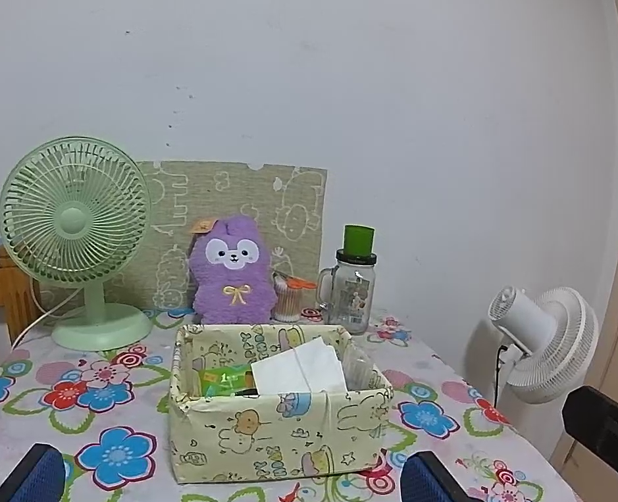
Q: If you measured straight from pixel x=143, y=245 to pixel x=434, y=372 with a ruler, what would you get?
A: 55.9 centimeters
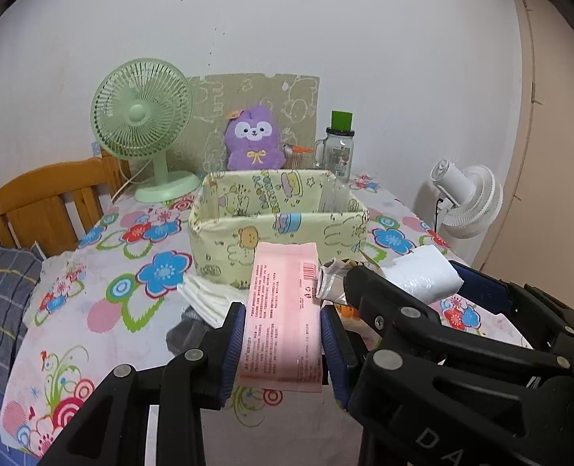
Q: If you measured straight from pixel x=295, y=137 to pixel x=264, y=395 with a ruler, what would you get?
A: 65.1 centimeters
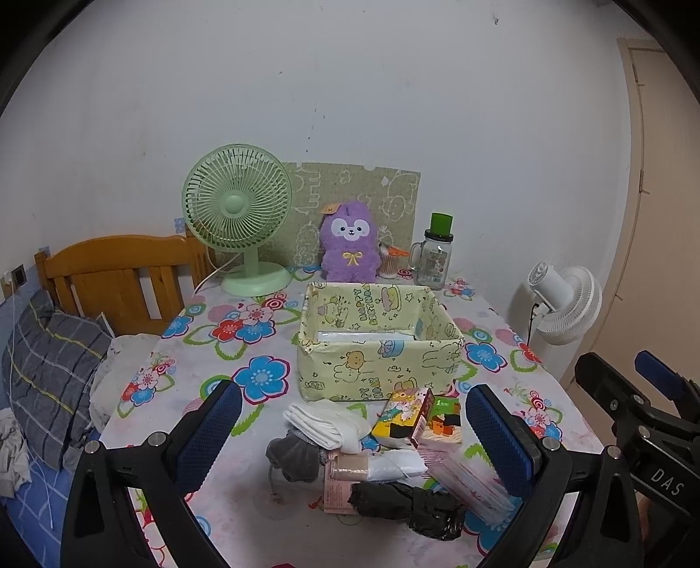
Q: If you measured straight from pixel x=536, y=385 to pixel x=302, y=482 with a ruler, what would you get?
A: 38.3 centimeters
